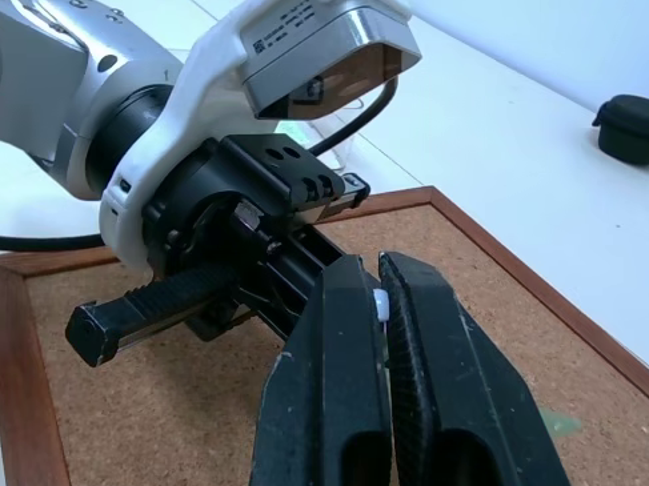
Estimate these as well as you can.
- Checking: how far is the spot at x=443, y=373 from my camera right now?
- 6.5 centimeters from the camera.
- What depth does the camera see the spot at x=13, y=16 at?
- 15.6 centimeters.
- Of the spot at x=303, y=348 and the spot at x=589, y=89, which one is farther from the camera?
- I'd go with the spot at x=589, y=89.
- Depth reading at the spot at x=49, y=29?
- Its depth is about 16.5 centimeters.
- The spot at x=257, y=208: more than 30 centimeters from the lens or not?
- no
- For this image, determine the depth of the spot at x=585, y=409.
- The camera is 25.6 centimeters from the spot at x=585, y=409.
